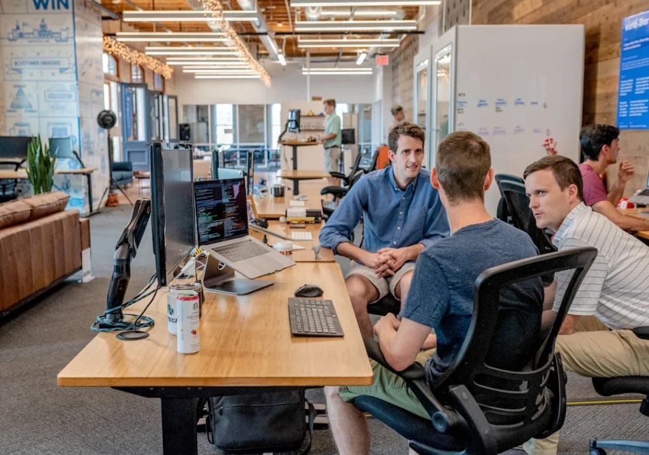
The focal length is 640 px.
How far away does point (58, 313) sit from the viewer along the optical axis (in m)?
4.63

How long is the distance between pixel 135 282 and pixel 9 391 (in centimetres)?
237

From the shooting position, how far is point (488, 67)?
17.7 ft

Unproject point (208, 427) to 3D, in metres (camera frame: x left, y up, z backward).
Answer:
(0.45, -0.77, -2.46)

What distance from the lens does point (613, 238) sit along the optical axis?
212cm

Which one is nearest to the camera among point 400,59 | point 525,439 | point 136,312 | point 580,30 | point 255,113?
point 525,439

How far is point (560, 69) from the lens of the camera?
530cm

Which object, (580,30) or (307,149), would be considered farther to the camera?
(307,149)

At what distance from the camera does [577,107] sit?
17.6ft

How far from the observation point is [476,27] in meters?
5.36

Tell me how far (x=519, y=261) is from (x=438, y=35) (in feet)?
33.1

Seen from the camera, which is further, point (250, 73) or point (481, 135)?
point (250, 73)

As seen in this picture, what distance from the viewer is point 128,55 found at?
12.9m

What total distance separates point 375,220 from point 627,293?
130cm

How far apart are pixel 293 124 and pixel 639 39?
4537mm

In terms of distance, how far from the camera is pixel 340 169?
38.2ft

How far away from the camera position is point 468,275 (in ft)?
5.31

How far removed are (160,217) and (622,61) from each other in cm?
396

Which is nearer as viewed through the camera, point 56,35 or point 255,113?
point 56,35

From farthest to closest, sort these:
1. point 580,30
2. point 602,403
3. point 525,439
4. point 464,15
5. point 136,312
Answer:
point 464,15
point 580,30
point 602,403
point 136,312
point 525,439

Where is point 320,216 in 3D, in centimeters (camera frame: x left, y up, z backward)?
(3, 7, -396)

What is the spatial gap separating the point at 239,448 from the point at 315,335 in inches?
28.1

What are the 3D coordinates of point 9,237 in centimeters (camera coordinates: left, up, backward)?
(206, -7, -419)
